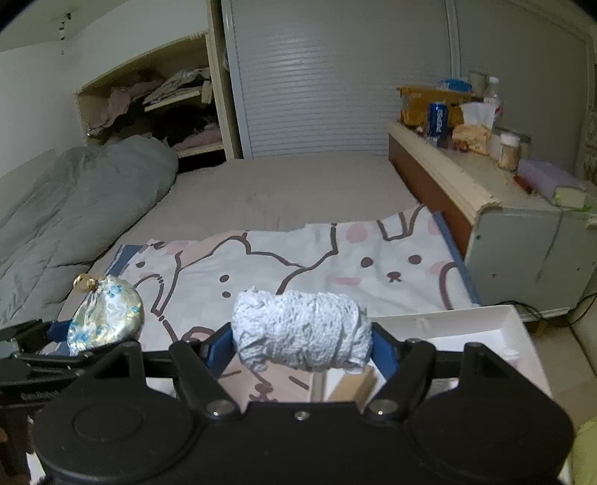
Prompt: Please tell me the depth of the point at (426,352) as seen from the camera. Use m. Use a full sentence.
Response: The image puts the point at (426,352) at a depth of 0.084 meters.

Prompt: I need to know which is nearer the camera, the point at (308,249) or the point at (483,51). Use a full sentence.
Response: Weighing the point at (308,249) against the point at (483,51) for camera distance, the nearer is the point at (308,249).

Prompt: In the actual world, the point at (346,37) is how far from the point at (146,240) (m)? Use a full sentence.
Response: Measured point to point, the point at (346,37) and the point at (146,240) are 1.010 meters apart.

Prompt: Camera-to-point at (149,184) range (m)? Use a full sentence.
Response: The z-distance from the camera to the point at (149,184) is 0.908 meters.

